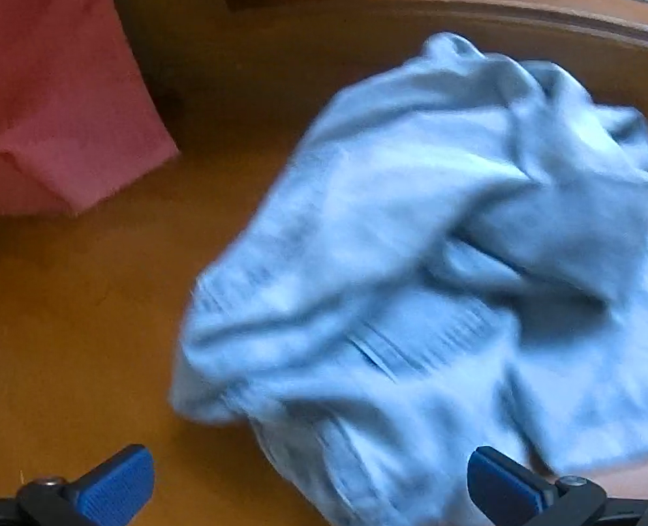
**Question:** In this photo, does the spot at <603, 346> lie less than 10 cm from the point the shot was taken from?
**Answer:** Nope

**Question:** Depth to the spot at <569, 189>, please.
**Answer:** 18.1 cm

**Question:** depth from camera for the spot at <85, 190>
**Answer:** 37.8 cm

